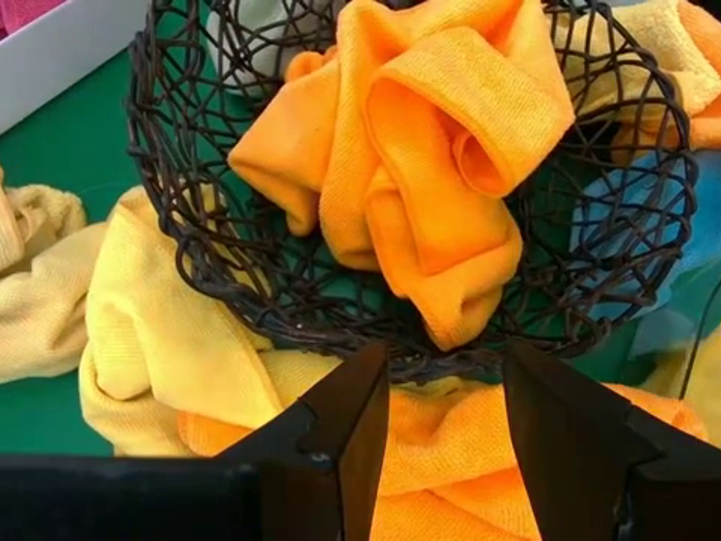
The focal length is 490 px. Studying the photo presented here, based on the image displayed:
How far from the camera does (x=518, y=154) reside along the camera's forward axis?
23.8 cm

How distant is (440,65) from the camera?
0.244 metres

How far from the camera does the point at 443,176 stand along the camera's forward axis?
269 mm

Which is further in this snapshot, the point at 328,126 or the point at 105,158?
the point at 105,158

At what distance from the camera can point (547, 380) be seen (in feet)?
0.257

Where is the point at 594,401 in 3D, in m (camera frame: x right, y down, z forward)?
(0.035, 0.020, 0.070)

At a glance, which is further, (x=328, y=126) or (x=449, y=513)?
(x=328, y=126)

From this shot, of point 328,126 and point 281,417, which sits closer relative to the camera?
point 281,417

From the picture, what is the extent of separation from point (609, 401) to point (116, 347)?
8.73 inches

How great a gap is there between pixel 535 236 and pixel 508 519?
0.209m

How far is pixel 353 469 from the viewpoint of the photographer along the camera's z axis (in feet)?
0.220

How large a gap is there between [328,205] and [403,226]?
0.045 metres

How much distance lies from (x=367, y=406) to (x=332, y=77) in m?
0.237

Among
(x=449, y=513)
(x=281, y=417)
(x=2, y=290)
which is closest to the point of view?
(x=281, y=417)

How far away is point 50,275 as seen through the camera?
0.265m

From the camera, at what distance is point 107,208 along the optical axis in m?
0.332

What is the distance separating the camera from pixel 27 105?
0.343m

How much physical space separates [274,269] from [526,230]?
7.33 inches

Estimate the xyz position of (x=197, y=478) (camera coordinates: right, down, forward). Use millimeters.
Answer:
(-12, 15, 36)

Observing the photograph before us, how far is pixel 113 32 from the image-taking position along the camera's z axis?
0.361m

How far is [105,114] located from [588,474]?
394 mm

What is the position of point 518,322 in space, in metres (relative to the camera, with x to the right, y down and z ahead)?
(0.103, 0.034, 0.309)

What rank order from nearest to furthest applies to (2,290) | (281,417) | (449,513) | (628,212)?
(281,417) < (449,513) < (2,290) < (628,212)
